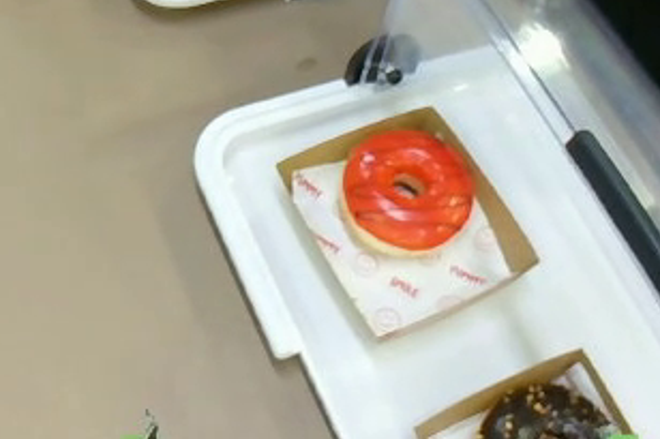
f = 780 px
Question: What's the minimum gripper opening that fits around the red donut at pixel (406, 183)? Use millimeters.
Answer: 87 mm.

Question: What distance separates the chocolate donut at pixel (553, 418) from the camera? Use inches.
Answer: 17.9 in.

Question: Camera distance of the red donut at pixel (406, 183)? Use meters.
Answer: 0.522 m.

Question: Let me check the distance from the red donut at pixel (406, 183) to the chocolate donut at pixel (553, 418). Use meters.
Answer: 0.184 m.

